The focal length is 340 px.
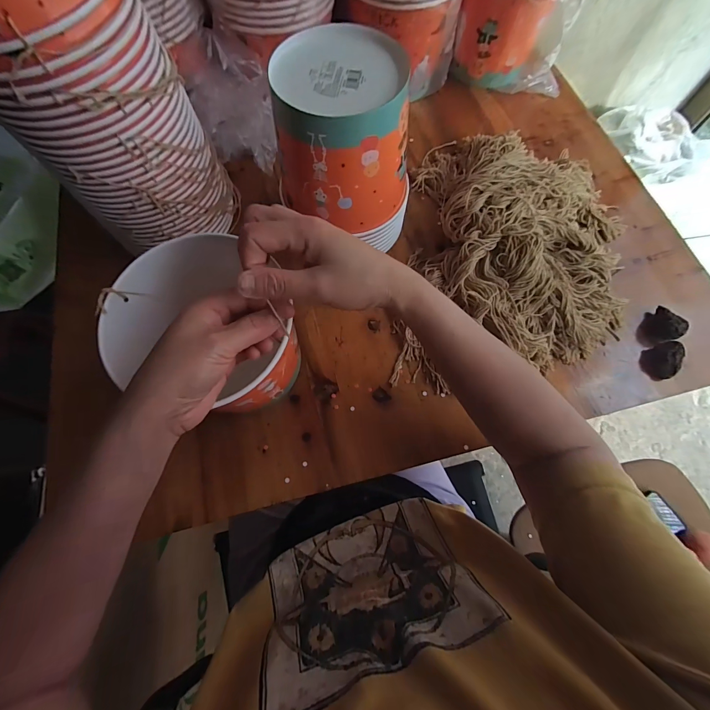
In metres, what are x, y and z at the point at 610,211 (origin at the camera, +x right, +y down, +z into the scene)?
(0.369, -0.207, 0.485)

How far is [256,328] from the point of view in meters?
0.247

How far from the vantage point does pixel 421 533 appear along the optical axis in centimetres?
33.6

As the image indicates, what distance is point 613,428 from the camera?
1.048 meters

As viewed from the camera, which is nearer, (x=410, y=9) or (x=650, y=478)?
(x=410, y=9)

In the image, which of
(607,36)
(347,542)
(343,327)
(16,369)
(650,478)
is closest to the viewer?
(347,542)

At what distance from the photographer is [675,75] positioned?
0.988 metres

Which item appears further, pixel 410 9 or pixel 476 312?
pixel 410 9

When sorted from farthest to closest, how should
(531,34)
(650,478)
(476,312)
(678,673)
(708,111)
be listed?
(708,111) → (650,478) → (531,34) → (476,312) → (678,673)

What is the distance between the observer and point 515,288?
0.399m

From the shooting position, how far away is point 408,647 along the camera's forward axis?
21.5cm

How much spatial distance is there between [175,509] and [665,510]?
79.2cm

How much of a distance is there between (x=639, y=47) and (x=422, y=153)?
2.946ft

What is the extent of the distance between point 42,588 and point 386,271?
303 millimetres

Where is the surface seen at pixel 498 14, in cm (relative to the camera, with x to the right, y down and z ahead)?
(20.6, -48.7, 48.1)

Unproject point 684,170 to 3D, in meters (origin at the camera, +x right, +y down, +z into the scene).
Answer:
(0.860, -0.482, 0.877)

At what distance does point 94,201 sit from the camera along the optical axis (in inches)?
14.01

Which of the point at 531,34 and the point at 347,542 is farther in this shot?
the point at 531,34

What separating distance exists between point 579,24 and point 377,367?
1.030 metres

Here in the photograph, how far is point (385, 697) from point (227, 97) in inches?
25.47

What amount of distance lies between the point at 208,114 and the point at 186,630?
852 millimetres

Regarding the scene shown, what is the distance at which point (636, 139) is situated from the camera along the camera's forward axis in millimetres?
887

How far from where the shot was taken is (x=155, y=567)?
1.867 ft
